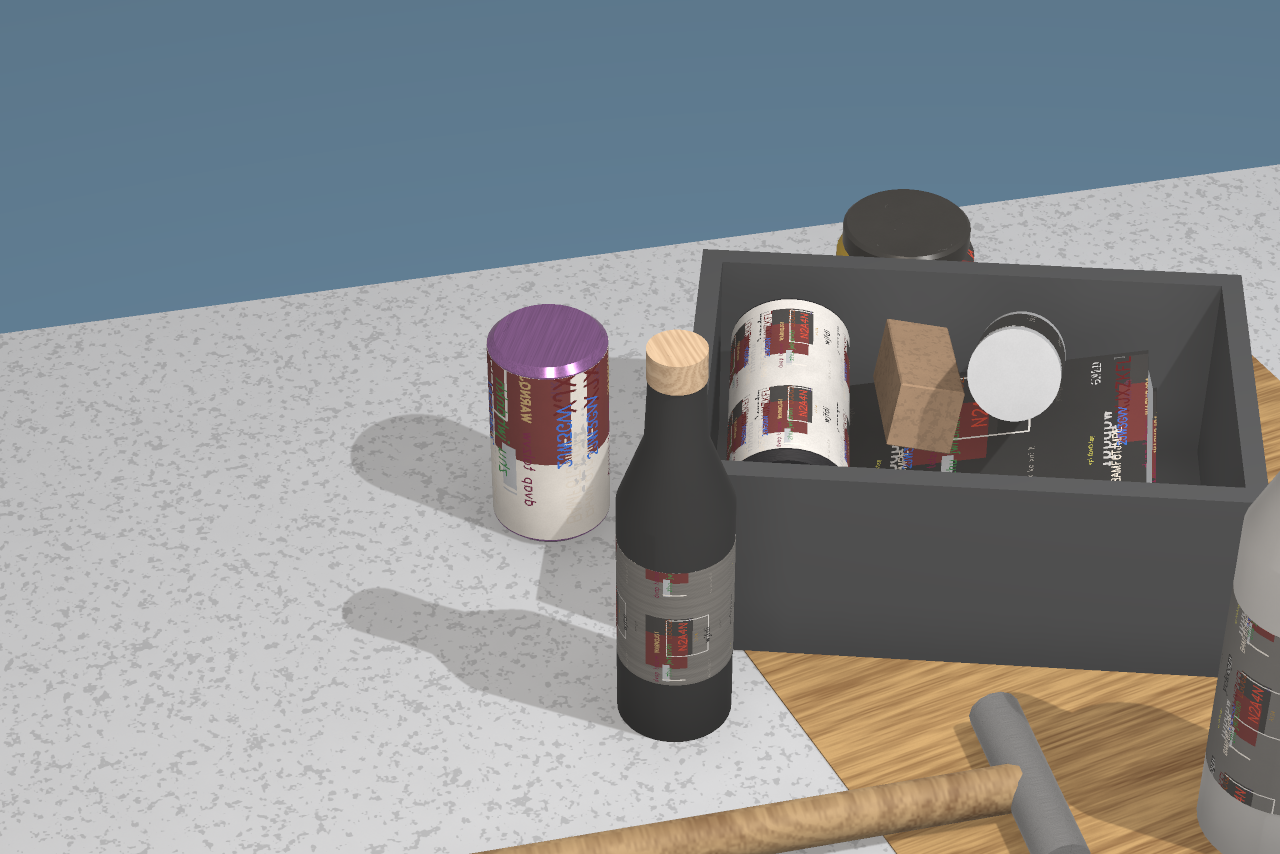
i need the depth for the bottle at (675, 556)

145 centimeters

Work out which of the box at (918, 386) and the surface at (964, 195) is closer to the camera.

The box at (918, 386)

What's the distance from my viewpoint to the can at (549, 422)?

160 centimeters

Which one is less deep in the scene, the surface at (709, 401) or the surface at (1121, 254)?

The surface at (709, 401)

